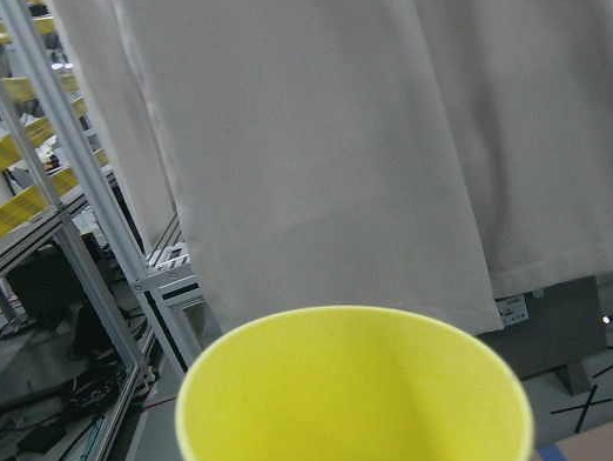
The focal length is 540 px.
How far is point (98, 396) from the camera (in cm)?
200.9
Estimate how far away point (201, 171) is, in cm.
77.3
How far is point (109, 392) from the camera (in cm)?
203.1
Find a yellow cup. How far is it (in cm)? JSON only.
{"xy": [442, 454], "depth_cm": 14.9}
